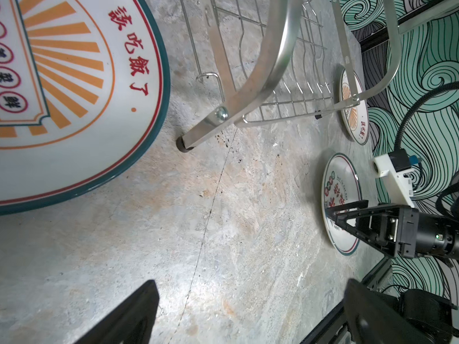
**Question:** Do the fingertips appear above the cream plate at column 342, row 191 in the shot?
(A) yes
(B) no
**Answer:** (B) no

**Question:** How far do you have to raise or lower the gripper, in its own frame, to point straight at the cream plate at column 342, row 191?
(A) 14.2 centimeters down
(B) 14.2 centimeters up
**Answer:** (A) 14.2 centimeters down

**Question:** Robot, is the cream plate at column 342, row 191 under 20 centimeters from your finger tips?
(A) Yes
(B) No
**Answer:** (B) No

